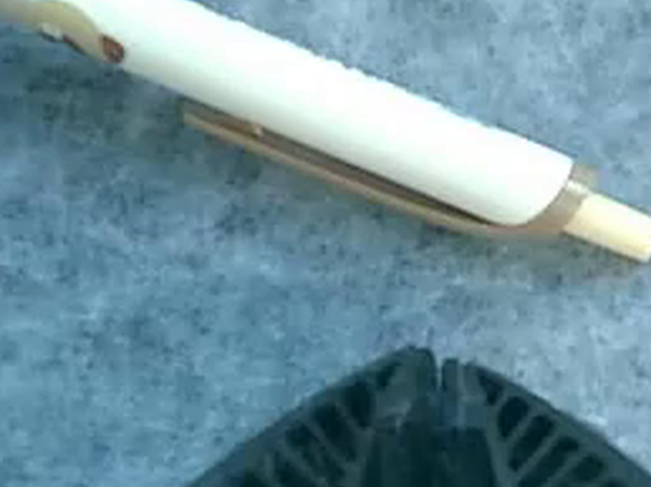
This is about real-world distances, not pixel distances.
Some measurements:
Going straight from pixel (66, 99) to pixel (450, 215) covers 2 inches.
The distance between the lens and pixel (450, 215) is 5 inches.
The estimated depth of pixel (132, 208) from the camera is 6 inches.
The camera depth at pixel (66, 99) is 6 inches.
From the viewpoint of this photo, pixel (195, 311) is 6 inches away.
